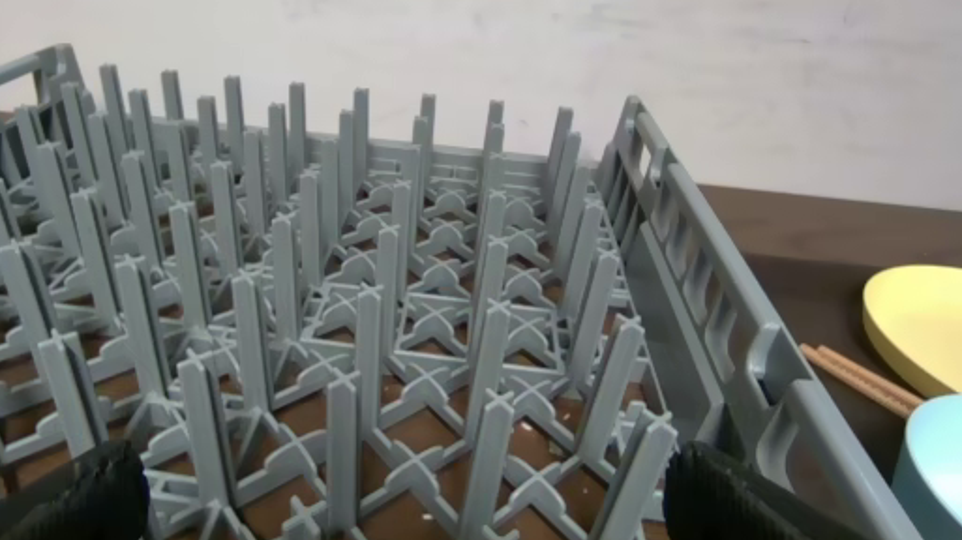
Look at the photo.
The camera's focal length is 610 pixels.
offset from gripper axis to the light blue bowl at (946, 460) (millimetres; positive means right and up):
[+254, -134]
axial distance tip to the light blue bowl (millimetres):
140
